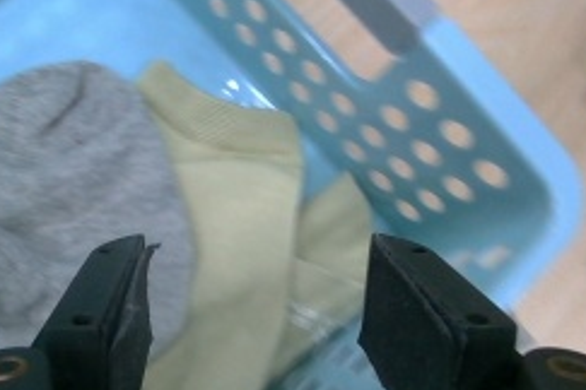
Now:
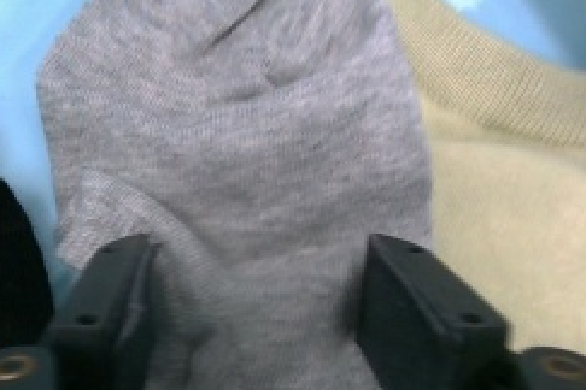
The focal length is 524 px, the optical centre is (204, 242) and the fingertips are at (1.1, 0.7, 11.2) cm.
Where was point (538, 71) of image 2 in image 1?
[244, 113]
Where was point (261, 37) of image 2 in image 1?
[74, 120]
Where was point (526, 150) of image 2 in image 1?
[242, 160]
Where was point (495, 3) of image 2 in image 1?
[221, 75]
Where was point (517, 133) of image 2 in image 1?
[239, 150]
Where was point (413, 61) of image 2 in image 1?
[170, 116]
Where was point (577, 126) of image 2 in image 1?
[274, 141]
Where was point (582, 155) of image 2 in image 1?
[277, 158]
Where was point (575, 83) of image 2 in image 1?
[268, 117]
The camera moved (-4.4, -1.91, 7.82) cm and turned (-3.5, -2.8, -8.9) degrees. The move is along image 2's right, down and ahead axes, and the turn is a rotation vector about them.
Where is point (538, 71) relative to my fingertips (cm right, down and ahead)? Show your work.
In image 1: (244, 113)
Lens distortion: small
Corrected for the turn = (244, 113) rotated by (3.5, 2.8, 8.9) degrees = (293, 88)
Shift in x = 293 − 538 = -245 px
Pixels from centre = 293 − 204 = 89 px
Depth = (focal length × move right − pixels from centre × move ahead) / shift = (524 × (-4.4) − 89 × 7.82) / (-245) = (-2305.6 − 695.98) / (-245) = -3001.58 / (-245) = 12.3 cm
Right of the camera = (x − centre x) × depth / focal length = (538 − 204) × 12.3 / 524 = 7.8 cm
Down from the camera = (y − centre y) × depth / focal length = (71 − 242) × 12.3 / 524 = -4.0 cm
Offset = (right, down, depth) − fingertips = (7.8, -4.0, 12.3) − (1.1, 0.7, 11.2) = (6.7, -4.7, 1.1) cm
Between the fingers? no
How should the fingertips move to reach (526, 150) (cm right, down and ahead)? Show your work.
In image 1: (242, 160)
Lens distortion: small
Corrected for the turn = (242, 160) rotated by (3.5, 2.8, 8.9) degrees = (283, 135)
Shift in x = 283 − 526 = -243 px
Pixels from centre = 283 − 204 = 79 px
Depth = (focal length × move right − pixels from centre × move ahead) / shift = (524 × (-4.4) − 79 × 7.82) / (-243) = (-2305.6 − 617.78) / (-243) = -2923.38 / (-243) = 12.0 cm
Right of the camera = (x − centre x) × depth / focal length = (526 − 204) × 12.0 / 524 = 7.4 cm
Down from the camera = (y − centre y) × depth / focal length = (150 − 242) × 12.0 / 524 = -2.1 cm
Offset = (right, down, depth) − fingertips = (7.4, -2.1, 12.0) − (1.1, 0.7, 11.2) = (6.3, -2.8, 0.8) cm
Between the fingers? no
